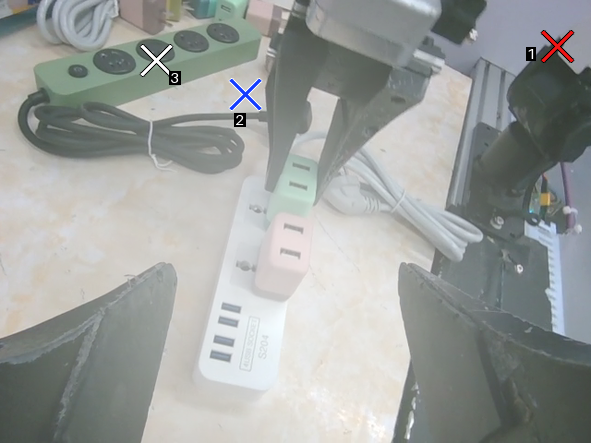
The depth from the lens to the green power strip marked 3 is three hundred seventy-eight millimetres.
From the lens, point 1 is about three hundred seventy millimetres away.
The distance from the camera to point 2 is four hundred thirty-seven millimetres.
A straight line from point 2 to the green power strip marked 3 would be ninety-nine millimetres long.
